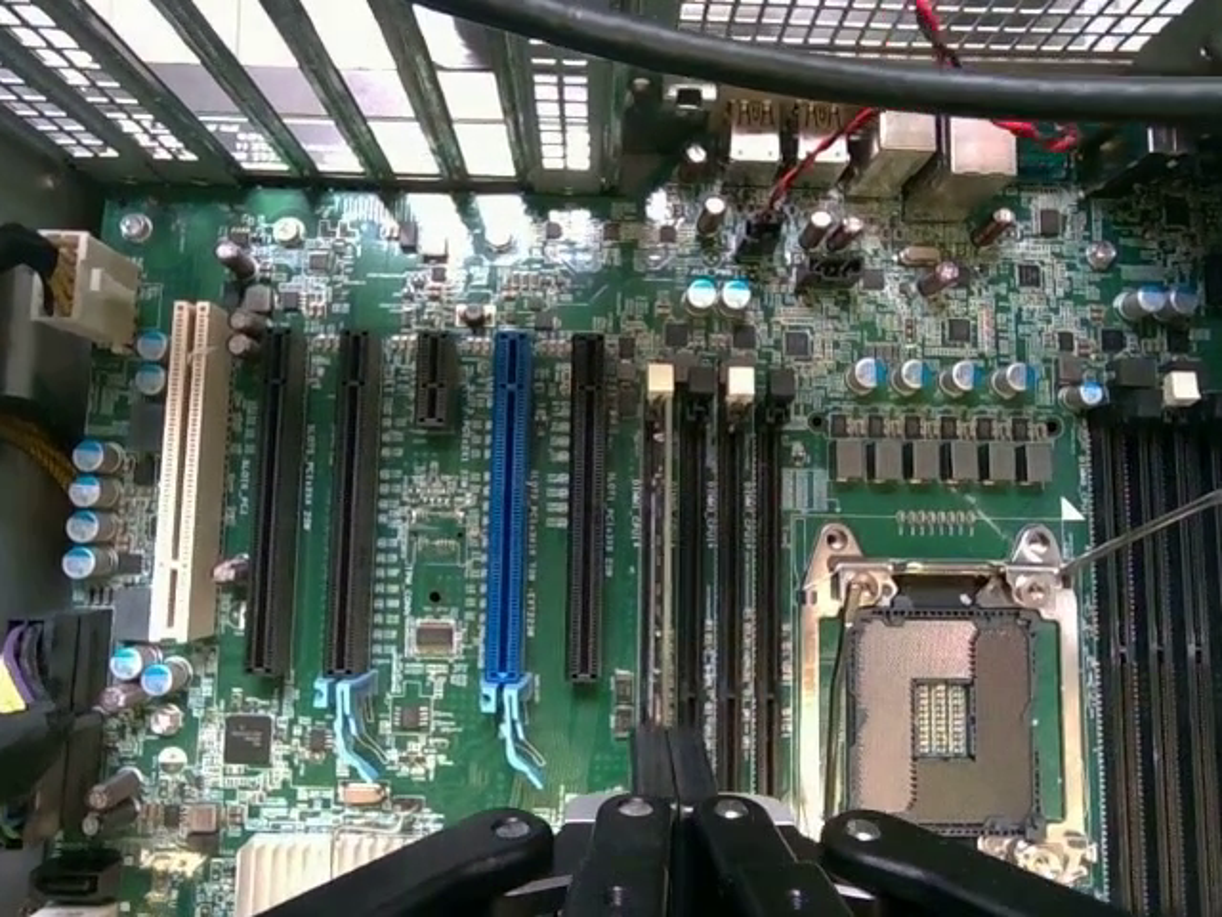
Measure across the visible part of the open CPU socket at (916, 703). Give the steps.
Real size ≈ 7.7 cm
Edges: (800, 703), (1081, 703)
Size in pixels = 1081 - 800 = 281 px
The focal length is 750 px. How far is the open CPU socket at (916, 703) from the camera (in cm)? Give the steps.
Distance = focal length × real size / size in pixels = 750 × 7.7 / 281 = 20.6 cm
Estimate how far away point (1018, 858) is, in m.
0.192
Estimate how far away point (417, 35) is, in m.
0.147
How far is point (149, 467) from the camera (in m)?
0.201
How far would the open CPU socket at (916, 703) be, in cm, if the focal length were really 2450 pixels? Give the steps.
Distance = focal length × real size / size in pixels = 2450 × 7.7 / 281 = 67.1 cm
